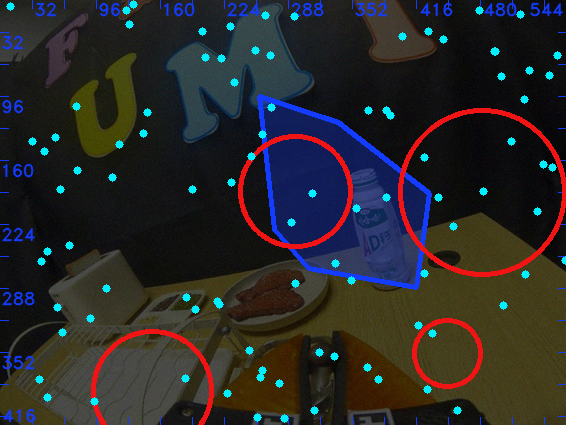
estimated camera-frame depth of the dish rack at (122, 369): 0.351 metres
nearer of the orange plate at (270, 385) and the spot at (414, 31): the orange plate at (270, 385)
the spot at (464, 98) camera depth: 0.452 metres
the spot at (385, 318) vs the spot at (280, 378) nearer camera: the spot at (280, 378)
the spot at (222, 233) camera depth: 0.666 metres
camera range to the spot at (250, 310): 0.419 metres
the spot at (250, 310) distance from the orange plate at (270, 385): 0.349 metres
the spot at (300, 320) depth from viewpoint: 0.373 metres
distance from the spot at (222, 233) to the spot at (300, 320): 0.356 metres
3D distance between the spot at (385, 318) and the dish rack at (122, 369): 0.427 metres
